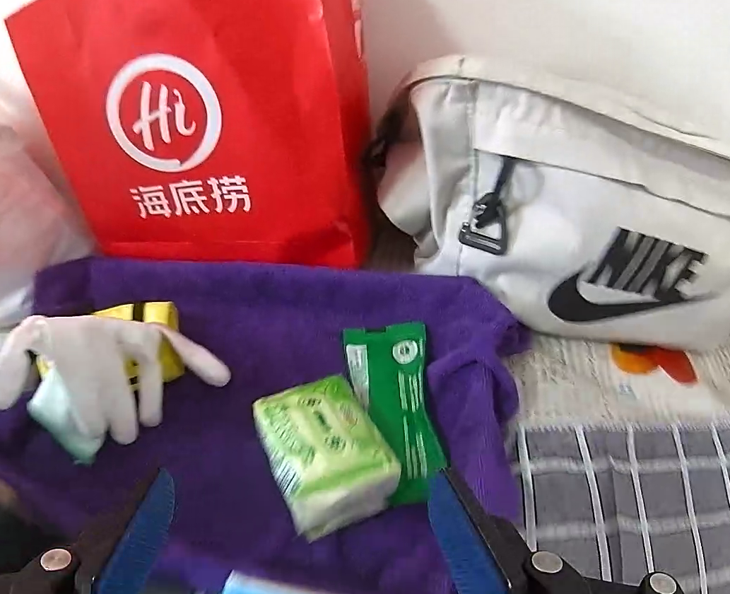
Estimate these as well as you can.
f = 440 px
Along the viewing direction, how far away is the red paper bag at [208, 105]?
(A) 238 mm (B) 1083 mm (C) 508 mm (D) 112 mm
A
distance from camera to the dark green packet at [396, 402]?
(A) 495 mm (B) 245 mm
B
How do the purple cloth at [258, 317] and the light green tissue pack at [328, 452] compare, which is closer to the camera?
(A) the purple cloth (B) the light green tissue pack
B
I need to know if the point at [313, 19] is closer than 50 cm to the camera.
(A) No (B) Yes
B
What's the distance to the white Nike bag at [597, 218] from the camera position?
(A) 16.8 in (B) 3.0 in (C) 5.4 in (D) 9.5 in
D
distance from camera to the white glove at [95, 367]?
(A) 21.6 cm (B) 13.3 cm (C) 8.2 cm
A
